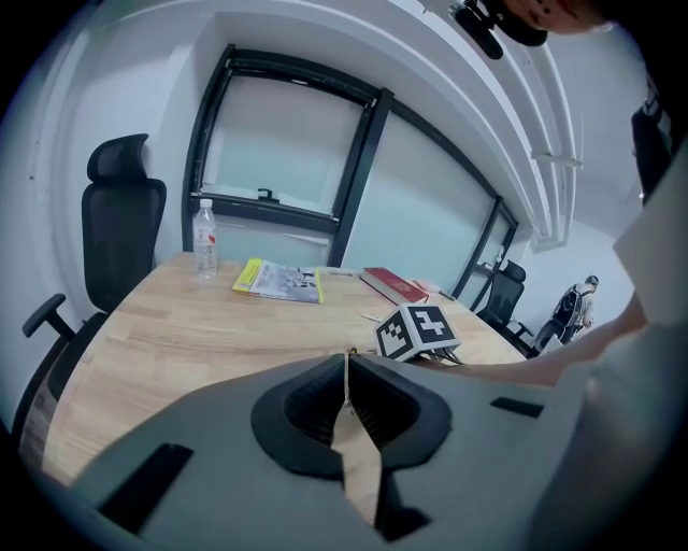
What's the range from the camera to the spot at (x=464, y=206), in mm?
about 1349 millimeters
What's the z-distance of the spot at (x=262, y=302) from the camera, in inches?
about 16.0 inches
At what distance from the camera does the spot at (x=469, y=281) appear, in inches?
about 78.2 inches
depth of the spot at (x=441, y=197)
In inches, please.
about 48.0 inches
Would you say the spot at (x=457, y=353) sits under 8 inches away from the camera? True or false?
false
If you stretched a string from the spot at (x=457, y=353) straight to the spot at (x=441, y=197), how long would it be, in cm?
about 131.6 centimeters
